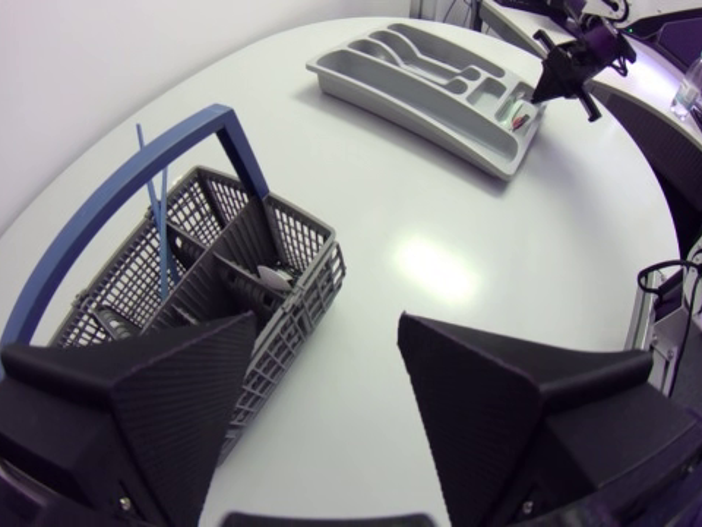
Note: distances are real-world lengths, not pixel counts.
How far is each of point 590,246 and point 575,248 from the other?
3.0 centimetres

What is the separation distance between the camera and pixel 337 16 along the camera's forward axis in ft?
2.575

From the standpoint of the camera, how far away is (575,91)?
0.356 m

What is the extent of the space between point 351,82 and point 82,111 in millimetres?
496

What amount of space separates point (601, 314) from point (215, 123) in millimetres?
447

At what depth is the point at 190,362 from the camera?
0.208 ft

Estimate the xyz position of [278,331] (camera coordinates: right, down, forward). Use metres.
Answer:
(-0.047, 0.045, 0.212)

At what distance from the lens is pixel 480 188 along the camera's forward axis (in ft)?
1.346

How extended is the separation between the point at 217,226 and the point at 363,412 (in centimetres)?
24.0

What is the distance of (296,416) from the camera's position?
279mm

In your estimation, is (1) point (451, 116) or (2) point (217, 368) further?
(1) point (451, 116)

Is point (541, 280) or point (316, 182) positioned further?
point (316, 182)

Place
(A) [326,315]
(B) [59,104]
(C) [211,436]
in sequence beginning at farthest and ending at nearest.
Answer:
(B) [59,104] → (A) [326,315] → (C) [211,436]

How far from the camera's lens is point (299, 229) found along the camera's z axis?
0.861 ft

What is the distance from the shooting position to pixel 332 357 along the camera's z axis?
307mm

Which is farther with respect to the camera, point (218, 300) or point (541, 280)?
point (541, 280)

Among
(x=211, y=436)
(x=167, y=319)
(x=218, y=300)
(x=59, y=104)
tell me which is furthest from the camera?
(x=59, y=104)

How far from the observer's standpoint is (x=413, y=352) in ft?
0.320

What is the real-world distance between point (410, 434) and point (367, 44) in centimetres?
60.4

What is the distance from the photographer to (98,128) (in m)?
0.464

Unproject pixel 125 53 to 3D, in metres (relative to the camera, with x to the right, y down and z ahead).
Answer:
(-0.412, -0.382, 0.413)

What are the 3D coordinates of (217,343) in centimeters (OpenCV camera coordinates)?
(-3.3, 2.0, 7.6)

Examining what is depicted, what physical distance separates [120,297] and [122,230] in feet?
0.597
